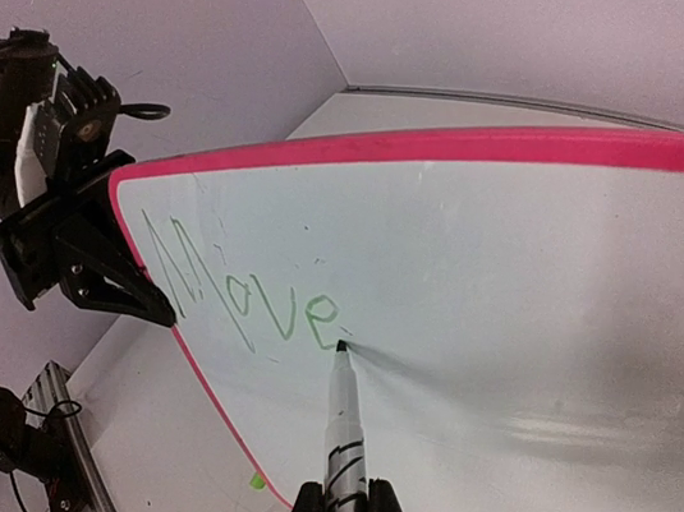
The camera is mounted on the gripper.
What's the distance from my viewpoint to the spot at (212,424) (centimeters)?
Maybe 42.1 cm.
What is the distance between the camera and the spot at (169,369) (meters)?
0.507 m.
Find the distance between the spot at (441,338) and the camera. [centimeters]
Close to 11.3 cm.
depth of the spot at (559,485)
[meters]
About 0.114 m from the camera.
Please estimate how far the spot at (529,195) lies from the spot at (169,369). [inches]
About 20.5 in, straight-line.
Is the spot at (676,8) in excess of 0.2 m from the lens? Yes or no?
yes
